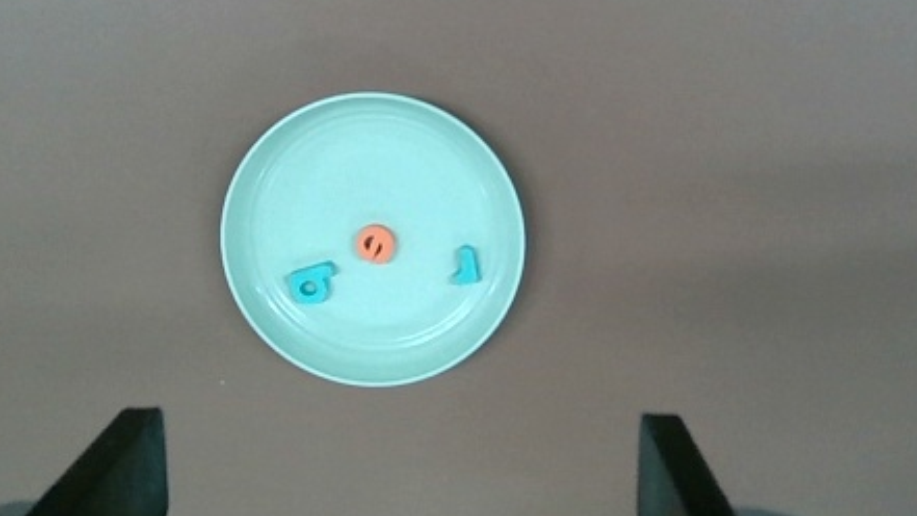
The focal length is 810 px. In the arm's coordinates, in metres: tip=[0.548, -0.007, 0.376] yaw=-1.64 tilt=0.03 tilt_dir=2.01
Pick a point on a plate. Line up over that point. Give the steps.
Plate: at (371, 217)
Where the gripper would land: (457, 155)
Offset right in the picture ≈ -0.058 m
Offset up in the picture ≈ -0.042 m
Picture right, in the arm's axes = (cos(yaw), sin(yaw)) = (cos(-1.64), sin(-1.64)) = (-0.069, -0.998)
Picture up, in the arm's axes = (-sin(yaw), cos(yaw)) = (0.998, -0.069)
Move = offset right × picture right + offset up × picture up = -0.058 × (-0.069, -0.998) + (-0.042) × (0.998, -0.069) = (-0.038, 0.061) m
Target = tip + move = (0.548, -0.007) + (-0.038, 0.061) = (0.510, 0.054) m
Length of the move = √((-0.038)² + 0.061²) = 0.072 m
Lined up before moving (within 0.02 m)? 0.072 ≥ 0.02, so no
